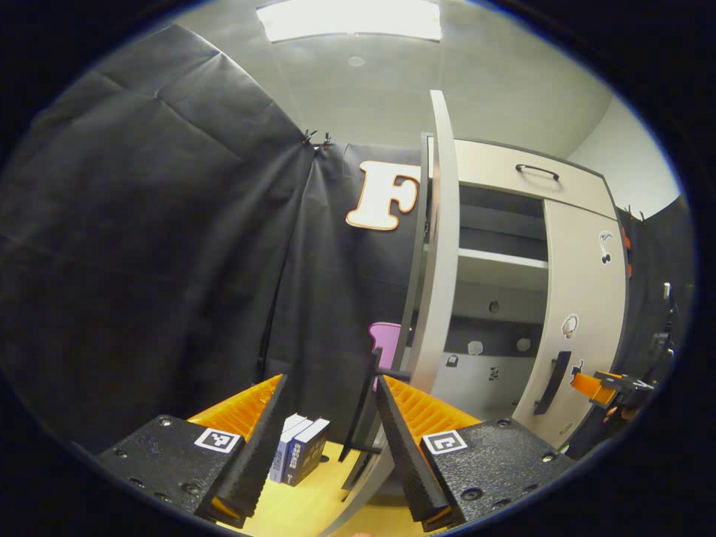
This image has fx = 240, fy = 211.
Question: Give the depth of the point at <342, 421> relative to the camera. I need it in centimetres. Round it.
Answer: 58 cm, roughly.

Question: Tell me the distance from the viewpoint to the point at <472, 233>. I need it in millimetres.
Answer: That's 703 mm.

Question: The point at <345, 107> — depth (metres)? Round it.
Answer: Roughly 1.27 m.

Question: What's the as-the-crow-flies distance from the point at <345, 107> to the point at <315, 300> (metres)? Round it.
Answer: Straight line: 1.47 m.

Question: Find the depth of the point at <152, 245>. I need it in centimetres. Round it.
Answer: 37 cm.

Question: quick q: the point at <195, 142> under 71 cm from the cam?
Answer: Yes.

